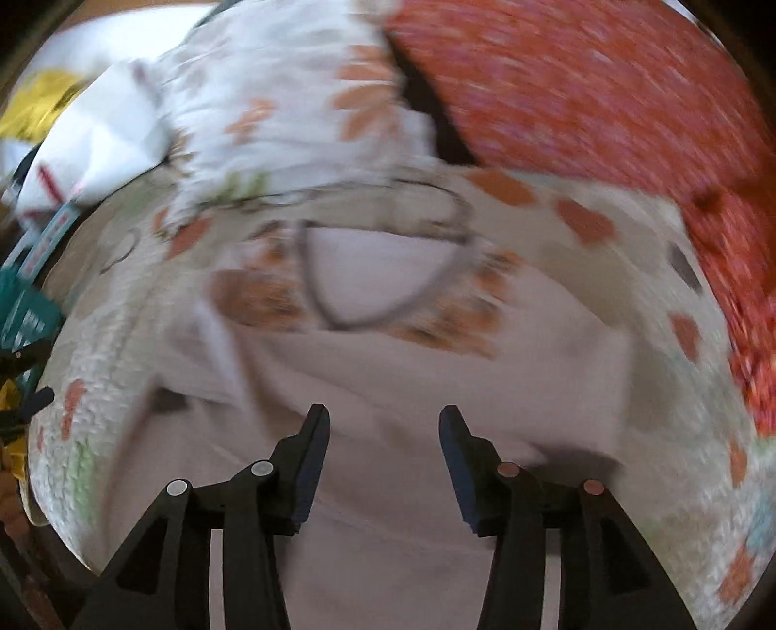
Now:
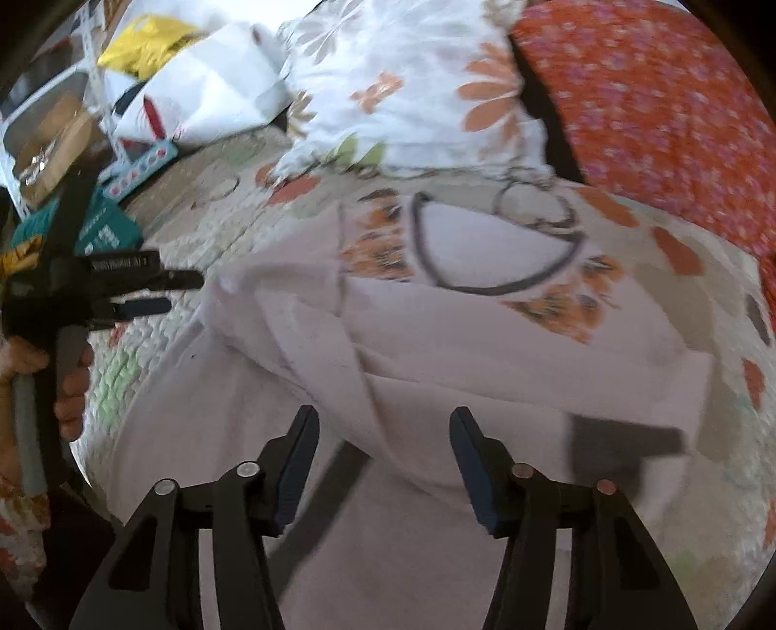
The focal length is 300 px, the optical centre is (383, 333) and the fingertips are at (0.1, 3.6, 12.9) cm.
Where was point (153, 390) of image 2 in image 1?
[117, 475]
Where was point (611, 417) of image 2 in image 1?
[526, 425]
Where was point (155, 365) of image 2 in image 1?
[110, 451]
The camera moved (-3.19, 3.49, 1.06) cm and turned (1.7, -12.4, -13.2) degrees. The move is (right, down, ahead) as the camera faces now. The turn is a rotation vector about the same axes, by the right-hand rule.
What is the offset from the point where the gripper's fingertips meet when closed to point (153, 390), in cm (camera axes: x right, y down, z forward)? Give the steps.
Same point in image 1: (117, 475)
Lens distortion: too large to triangulate
Depth by eye: about 22.2 cm
Right of the camera: about -22.1 cm
Down from the camera: about 5.5 cm
Offset = (right, down, depth) - fingertips = (-22.1, 5.5, 22.2) - (0.1, 3.6, 12.9) = (-22.2, 1.9, 9.3) cm
Between the fingers? no
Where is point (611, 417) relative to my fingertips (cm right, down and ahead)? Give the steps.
Same point in image 1: (526, 425)
Lens distortion: too large to triangulate
Depth by eye: about 14.1 cm
Right of the camera: about 14.2 cm
Down from the camera: about 5.2 cm
Offset = (right, down, depth) - fingertips = (14.2, 5.2, 14.1) - (0.1, 3.6, 12.9) = (14.1, 1.6, 1.2) cm
Between the fingers? no
